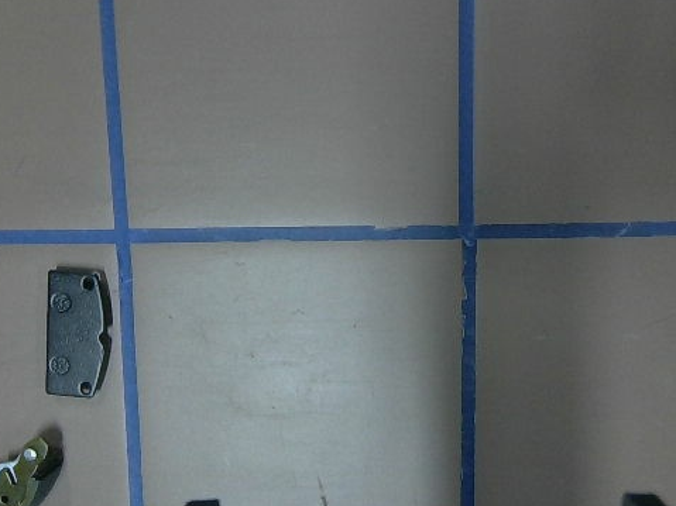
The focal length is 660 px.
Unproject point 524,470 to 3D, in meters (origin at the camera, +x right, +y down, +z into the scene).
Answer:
(0.131, 0.153, 0.455)

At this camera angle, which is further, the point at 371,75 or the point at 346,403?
the point at 346,403

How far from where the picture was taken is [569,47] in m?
0.42

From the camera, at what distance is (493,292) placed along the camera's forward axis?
44.3 cm

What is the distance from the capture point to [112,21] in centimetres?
44.5

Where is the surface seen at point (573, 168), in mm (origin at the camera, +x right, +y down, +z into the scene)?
(155, -56, 428)

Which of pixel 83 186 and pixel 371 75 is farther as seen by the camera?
pixel 83 186

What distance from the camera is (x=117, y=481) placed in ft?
1.58

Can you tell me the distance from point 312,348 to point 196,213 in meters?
0.12

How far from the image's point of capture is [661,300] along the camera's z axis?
432 millimetres

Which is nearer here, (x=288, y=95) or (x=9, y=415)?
(x=288, y=95)

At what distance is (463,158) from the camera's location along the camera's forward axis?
43.4cm

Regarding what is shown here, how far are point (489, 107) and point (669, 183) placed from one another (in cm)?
12.8

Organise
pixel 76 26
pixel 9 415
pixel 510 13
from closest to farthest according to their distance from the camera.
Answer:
1. pixel 510 13
2. pixel 76 26
3. pixel 9 415

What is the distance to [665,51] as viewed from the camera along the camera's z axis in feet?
1.35

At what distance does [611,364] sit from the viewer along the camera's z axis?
0.44 metres

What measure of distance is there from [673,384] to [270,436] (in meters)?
0.28

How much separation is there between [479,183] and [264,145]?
0.14 meters

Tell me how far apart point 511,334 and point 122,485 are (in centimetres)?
30.0

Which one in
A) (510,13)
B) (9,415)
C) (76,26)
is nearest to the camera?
(510,13)

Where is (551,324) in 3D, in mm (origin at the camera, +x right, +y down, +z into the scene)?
(145, 49, 442)

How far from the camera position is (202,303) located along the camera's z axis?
0.46m

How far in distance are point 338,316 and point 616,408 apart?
20.2 cm
